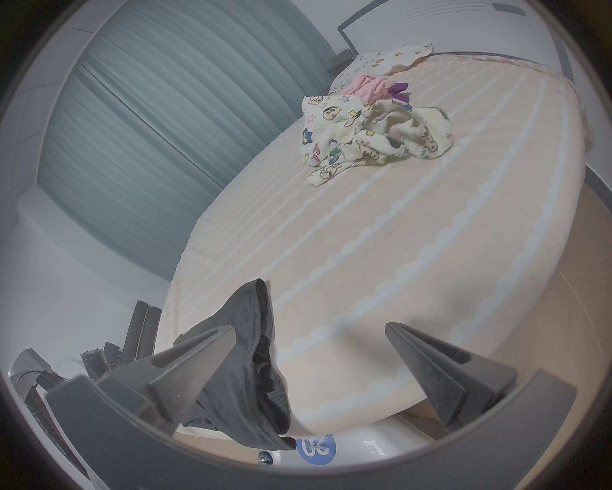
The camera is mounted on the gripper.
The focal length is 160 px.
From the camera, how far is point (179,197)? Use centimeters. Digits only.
142

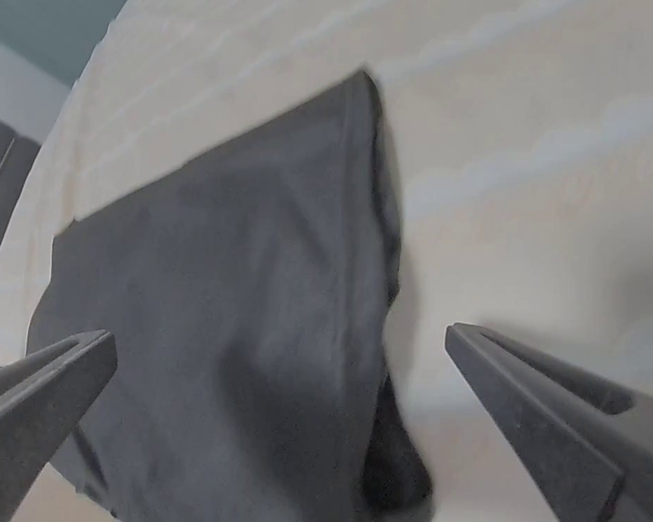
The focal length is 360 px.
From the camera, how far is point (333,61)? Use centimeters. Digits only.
20

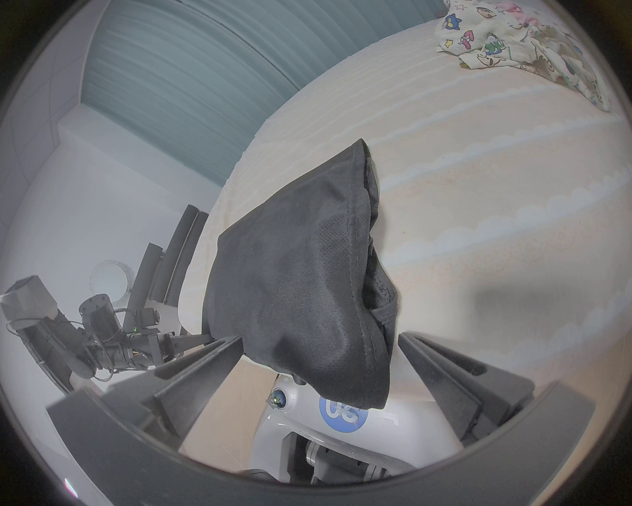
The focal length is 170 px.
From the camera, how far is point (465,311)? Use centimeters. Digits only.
7

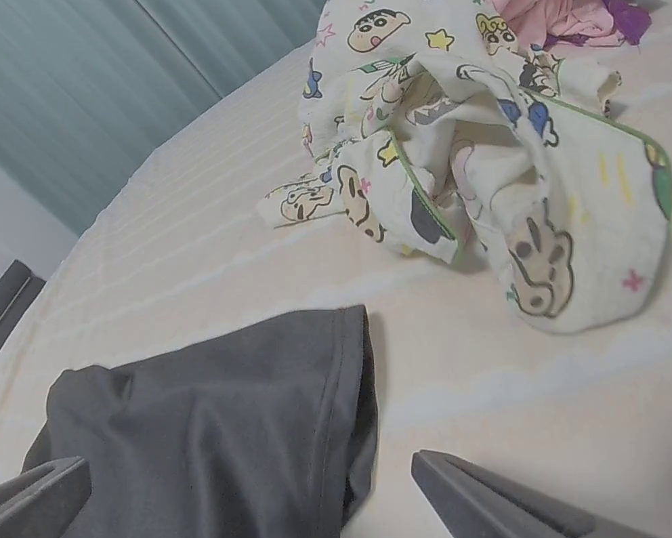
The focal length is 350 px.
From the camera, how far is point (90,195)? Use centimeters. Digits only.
193

